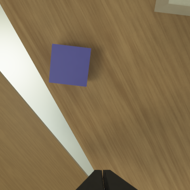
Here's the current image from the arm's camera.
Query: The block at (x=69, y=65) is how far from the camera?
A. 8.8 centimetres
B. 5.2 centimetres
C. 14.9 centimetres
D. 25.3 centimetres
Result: C.
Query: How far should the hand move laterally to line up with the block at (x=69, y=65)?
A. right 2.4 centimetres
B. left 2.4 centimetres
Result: B.
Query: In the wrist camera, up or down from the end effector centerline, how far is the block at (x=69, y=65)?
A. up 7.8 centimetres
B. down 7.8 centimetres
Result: A.
